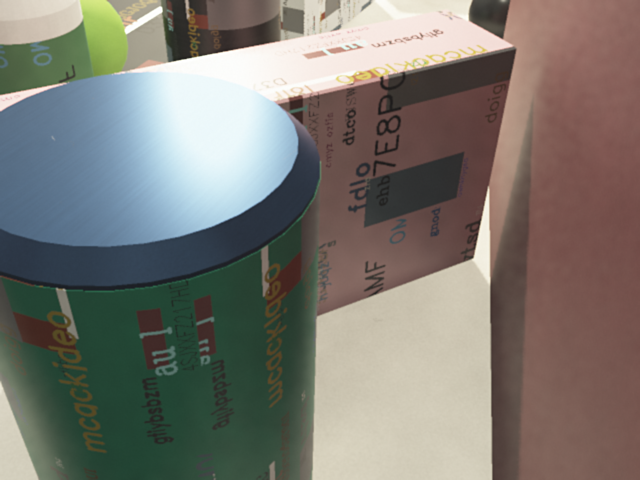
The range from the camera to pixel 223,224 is 11 cm.
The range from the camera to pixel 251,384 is 13 cm.
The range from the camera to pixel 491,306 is 27 cm.
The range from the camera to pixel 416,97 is 23 cm.
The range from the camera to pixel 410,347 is 25 cm.
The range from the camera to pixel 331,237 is 24 cm.
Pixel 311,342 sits 14 cm from the camera.
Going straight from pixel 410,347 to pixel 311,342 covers 12 cm.
